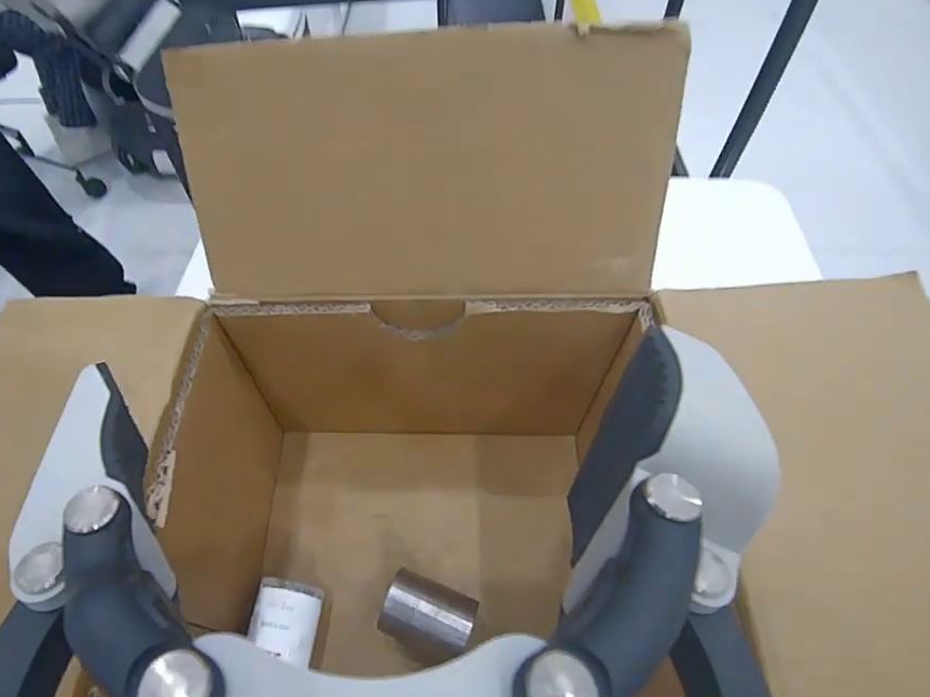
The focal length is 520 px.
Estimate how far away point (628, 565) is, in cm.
6.5
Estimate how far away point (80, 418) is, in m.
0.098
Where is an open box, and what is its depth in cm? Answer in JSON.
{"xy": [419, 175], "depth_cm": 22.7}
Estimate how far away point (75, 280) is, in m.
0.970
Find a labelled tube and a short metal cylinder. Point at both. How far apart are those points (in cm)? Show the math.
Labelled tube: pixel (289, 617), depth ~ 29.1 cm
Short metal cylinder: pixel (425, 617), depth ~ 28.1 cm
Difference across the image ~ 7.6 cm
Depth difference = 29.1 - 28.1 = 1.0 cm
Distance = sqrt(difference across the image**2 + depth difference**2) = sqrt(7.6**2 + 1.0**2) = 7.7 cm
